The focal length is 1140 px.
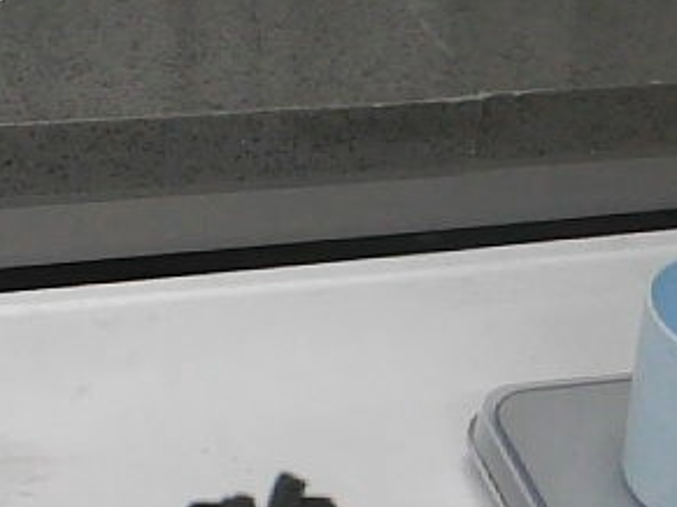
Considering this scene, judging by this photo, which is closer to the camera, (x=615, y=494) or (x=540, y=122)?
(x=615, y=494)

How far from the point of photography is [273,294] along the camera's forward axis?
596 mm

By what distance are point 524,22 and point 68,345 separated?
32.2 cm

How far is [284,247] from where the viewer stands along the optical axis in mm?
628

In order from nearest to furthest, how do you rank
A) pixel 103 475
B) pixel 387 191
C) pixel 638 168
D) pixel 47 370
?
1. pixel 103 475
2. pixel 47 370
3. pixel 387 191
4. pixel 638 168

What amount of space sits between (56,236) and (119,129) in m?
0.076

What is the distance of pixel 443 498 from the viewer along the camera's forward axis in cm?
48.0

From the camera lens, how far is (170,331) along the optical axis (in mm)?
563

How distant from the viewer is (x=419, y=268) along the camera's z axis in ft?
2.059

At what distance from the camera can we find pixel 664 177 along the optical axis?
67.7 centimetres

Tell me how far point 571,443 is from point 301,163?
20.0 cm

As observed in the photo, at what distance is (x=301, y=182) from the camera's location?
599 mm

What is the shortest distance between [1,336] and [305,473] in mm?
172

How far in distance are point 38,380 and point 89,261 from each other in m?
0.093

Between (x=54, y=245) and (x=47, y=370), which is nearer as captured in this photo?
(x=47, y=370)

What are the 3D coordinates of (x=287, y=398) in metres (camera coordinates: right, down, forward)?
(-0.024, 0.068, 0.526)

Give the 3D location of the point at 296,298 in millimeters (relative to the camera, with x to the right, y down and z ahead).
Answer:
(-22, 24, 593)

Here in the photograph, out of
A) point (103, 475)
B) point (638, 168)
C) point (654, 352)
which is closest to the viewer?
point (654, 352)

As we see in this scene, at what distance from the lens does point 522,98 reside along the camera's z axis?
0.594 m

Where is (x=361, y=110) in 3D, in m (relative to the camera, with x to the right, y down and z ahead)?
(0.011, -0.070, 0.570)

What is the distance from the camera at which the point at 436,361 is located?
558 mm

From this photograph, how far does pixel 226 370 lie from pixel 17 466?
11.1cm

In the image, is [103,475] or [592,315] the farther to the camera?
[592,315]
